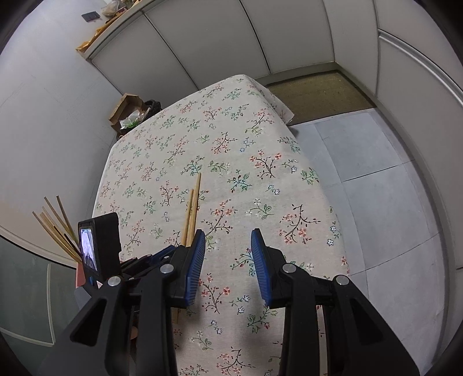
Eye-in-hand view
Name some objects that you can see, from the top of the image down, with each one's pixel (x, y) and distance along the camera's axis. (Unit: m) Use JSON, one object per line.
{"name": "brown floor mat", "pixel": [310, 97], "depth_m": 0.725}
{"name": "brown cardboard box", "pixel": [129, 103], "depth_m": 0.743}
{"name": "clear plastic bag", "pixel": [133, 119], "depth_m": 0.651}
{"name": "floral tablecloth", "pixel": [233, 131], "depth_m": 0.351}
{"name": "wooden chopstick", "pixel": [192, 225], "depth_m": 0.287}
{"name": "wooden chopstick", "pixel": [183, 241], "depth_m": 0.281}

